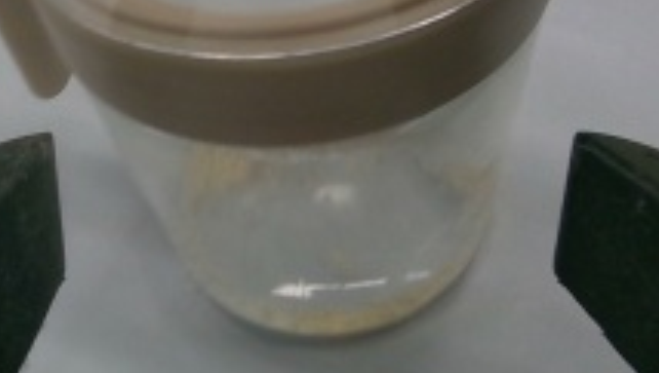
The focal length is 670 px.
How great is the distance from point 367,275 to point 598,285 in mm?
69

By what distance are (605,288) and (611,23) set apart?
4.82 inches

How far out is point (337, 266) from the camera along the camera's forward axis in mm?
157

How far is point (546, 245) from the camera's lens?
0.159 m

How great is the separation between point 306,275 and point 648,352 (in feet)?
0.271

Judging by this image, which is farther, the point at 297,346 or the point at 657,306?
the point at 297,346

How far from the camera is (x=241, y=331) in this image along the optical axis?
5.99 inches

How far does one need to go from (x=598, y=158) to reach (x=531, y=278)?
6.8 centimetres

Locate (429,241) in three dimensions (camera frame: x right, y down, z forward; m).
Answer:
(0.023, 0.013, 0.160)

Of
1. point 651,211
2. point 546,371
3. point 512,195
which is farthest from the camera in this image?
point 512,195

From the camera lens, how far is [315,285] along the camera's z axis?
0.156 meters

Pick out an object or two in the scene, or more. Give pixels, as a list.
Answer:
- clear glass jar [306,78]

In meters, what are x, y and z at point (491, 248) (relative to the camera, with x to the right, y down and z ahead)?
(0.036, 0.014, 0.159)

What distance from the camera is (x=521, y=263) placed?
0.157 meters

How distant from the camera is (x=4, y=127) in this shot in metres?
0.188

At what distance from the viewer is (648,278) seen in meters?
0.085

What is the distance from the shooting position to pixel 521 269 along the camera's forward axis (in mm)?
156

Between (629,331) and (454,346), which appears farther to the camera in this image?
(454,346)
